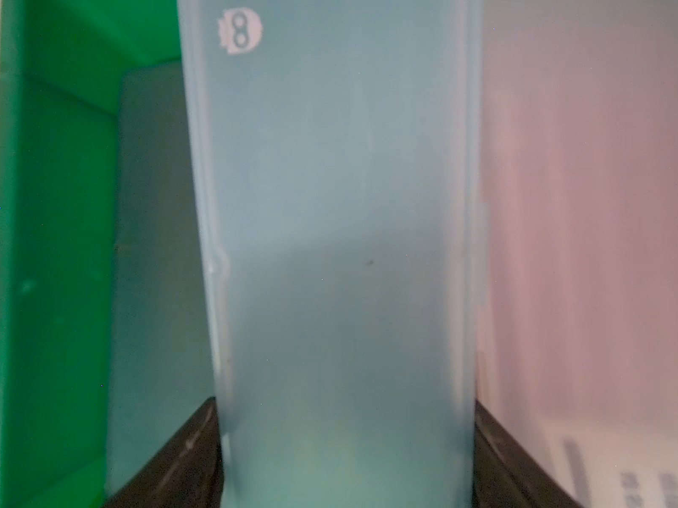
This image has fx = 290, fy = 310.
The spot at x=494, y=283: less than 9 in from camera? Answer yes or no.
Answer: yes
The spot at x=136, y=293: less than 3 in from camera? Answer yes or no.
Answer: no
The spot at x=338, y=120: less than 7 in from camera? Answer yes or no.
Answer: yes
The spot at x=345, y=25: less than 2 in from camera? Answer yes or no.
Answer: no
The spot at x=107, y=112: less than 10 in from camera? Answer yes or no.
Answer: yes
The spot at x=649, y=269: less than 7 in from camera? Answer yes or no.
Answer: yes
